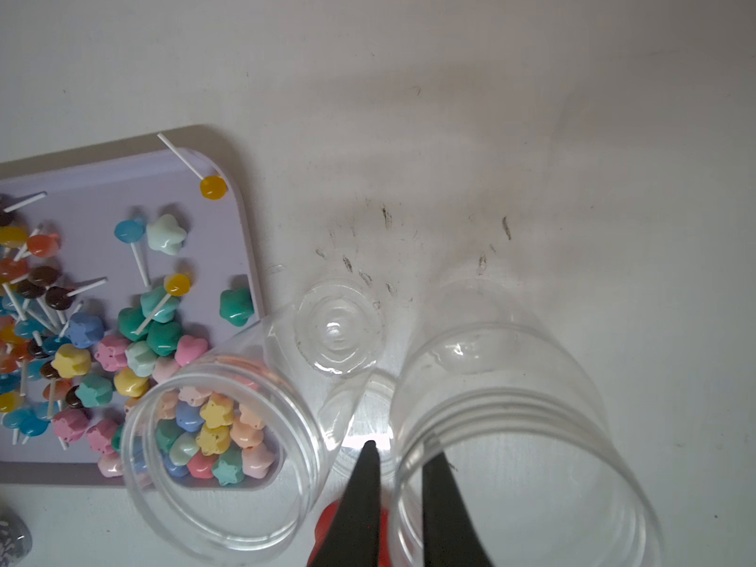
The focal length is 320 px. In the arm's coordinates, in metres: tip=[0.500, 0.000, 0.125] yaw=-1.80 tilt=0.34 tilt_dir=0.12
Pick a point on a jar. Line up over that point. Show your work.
Jar: pixel (292, 367)
Going straight down, the gripper lands at: (395, 451)
Offset right in the picture ≈ -0.086 m
Offset up in the picture ≈ -0.027 m (measured in the arm's xy plane; from this camera angle, the point appears above the landing spot)
Picture right, in the arm's axes = (cos(yaw), sin(yaw)) = (cos(-1.80), sin(-1.80)) = (-0.227, -0.974)
Picture up, in the arm's axes = (-sin(yaw), cos(yaw)) = (0.974, -0.227)
Move = offset right × picture right + offset up × picture up = -0.086 × (-0.227, -0.974) + (-0.027) × (0.974, -0.227) = (-0.007, 0.090) m
Target = tip + move = (0.500, 0.000) + (-0.007, 0.090) = (0.493, 0.090) m
Distance to move = √((-0.007)² + 0.090²) = 0.090 m
Lined up already (within 0.02 m)? 0.090 ≥ 0.02, so no
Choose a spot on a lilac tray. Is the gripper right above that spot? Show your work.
Lilac tray: pixel (97, 193)
Going straight down, the gripper lands at: (395, 451)
Offset right in the picture ≈ -0.220 m
Offset up in the picture ≈ 0.084 m
Picture right, in the arm's axes = (cos(yaw), sin(yaw)) = (cos(-1.80), sin(-1.80)) = (-0.227, -0.974)
Picture up, in the arm's axes = (-sin(yaw), cos(yaw)) = (0.974, -0.227)
Move = offset right × picture right + offset up × picture up = -0.220 × (-0.227, -0.974) + 0.084 × (0.974, -0.227) = (0.132, 0.195) m
Target = tip + move = (0.500, 0.000) + (0.132, 0.195) = (0.632, 0.195) m
Distance to move = √(0.132² + 0.195²) = 0.235 m
Lined up (within 0.02 m)? 0.235 ≥ 0.02, so no
